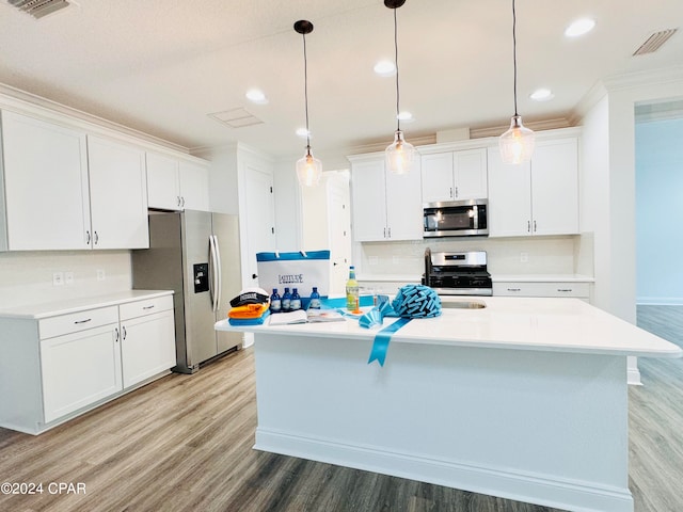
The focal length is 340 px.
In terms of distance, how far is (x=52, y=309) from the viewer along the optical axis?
8.36 feet

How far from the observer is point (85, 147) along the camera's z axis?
9.86 ft

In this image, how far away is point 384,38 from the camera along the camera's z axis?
222 centimetres

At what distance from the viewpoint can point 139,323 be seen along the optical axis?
3.18 metres

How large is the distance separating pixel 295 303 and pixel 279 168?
3391 millimetres

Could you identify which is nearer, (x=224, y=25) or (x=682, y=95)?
(x=224, y=25)

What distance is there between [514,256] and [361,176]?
2084 millimetres

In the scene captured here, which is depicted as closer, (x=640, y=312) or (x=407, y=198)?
(x=407, y=198)

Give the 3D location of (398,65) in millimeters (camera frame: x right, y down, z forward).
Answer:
(429, -1431, 2574)

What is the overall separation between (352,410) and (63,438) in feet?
6.78

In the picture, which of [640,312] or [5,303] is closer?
[5,303]

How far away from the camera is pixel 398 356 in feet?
6.16

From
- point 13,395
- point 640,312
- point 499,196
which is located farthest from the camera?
point 640,312

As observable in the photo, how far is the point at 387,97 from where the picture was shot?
3.12 m

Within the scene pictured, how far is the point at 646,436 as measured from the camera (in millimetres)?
2176

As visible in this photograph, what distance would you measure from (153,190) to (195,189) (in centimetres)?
63

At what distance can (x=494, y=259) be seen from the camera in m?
4.13

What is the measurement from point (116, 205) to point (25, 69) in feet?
3.91

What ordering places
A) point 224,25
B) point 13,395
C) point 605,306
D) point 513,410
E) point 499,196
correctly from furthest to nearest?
point 499,196 → point 605,306 → point 13,395 → point 224,25 → point 513,410

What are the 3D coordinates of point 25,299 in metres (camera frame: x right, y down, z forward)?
(-2.58, 0.35, 2.79)

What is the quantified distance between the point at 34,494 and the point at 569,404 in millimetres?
2797

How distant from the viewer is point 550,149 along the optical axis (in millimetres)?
3662

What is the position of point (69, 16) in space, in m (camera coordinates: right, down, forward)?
(-1.53, -1.35, 1.93)
